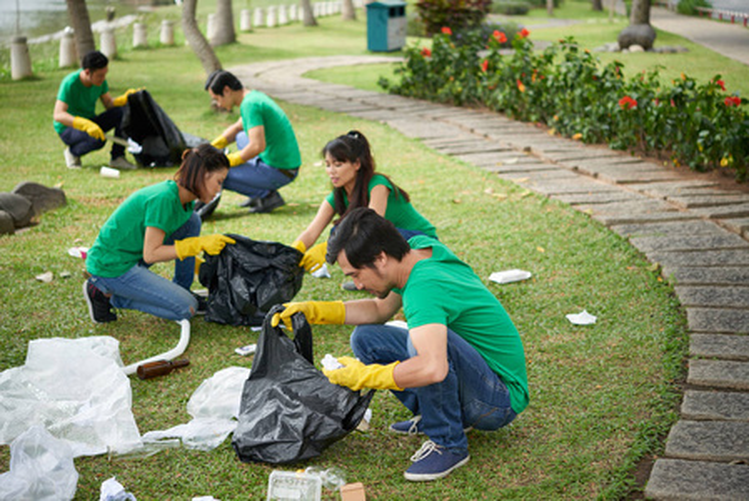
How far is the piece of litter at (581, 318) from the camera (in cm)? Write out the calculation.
Edge pixels: (568, 320), (596, 316)
Actual size ≈ 14.9 cm
Apparent size = √((596 − 568)² + (320 − 316)²) = 28 px
Focal length ≈ 800 px
Depth = focal length × actual size ÷ apparent size = 800 × 14.9 ÷ 28 = 425.7 cm
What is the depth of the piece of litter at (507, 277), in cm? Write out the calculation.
Edge pixels: (488, 280), (531, 273)
Actual size ≈ 26.4 cm
Apparent size = √((531 − 488)² + (280 − 273)²) = 44 px
Depth = focal length × actual size ÷ apparent size = 800 × 26.4 ÷ 44 = 480.0 cm
